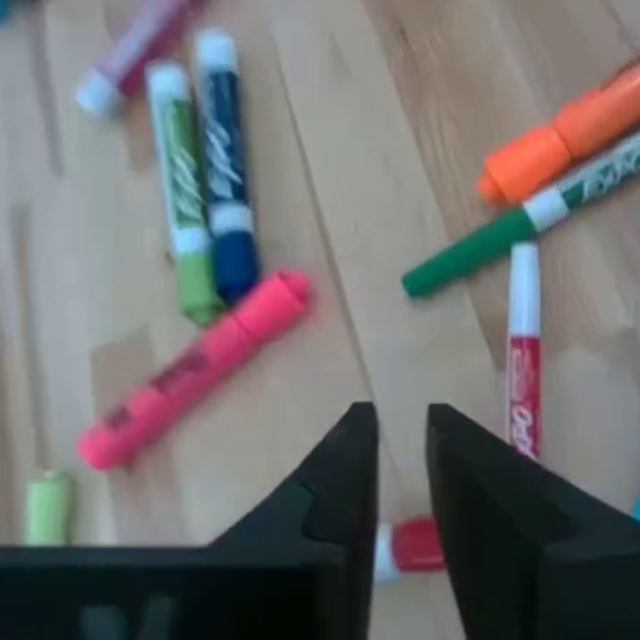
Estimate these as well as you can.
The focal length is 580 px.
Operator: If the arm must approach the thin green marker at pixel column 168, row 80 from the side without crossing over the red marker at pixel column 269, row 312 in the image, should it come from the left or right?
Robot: Left.
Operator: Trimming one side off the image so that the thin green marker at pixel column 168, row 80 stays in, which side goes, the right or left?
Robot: Right.
